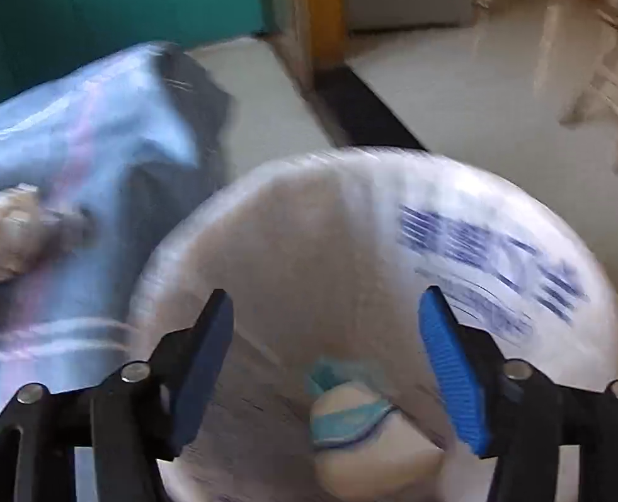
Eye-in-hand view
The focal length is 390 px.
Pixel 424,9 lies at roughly 155.1 centimeters from the camera.
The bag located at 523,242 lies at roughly 24.7 centimeters from the camera.
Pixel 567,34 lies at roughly 167.6 centimeters from the camera.
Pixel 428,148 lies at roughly 104.9 centimeters from the camera.
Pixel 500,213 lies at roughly 25.7 centimeters from the camera.
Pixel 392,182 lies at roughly 28.9 centimeters from the camera.
